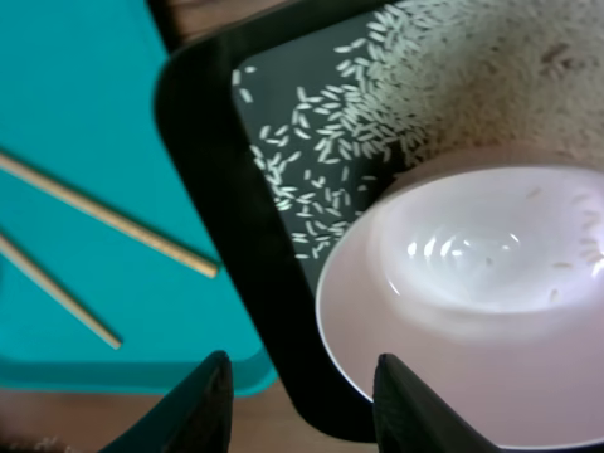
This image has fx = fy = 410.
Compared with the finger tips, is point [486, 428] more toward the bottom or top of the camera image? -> bottom
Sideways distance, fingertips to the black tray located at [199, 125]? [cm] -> 4.0 left
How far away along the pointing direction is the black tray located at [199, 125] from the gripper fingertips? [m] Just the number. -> 0.087
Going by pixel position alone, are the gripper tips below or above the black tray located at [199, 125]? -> below
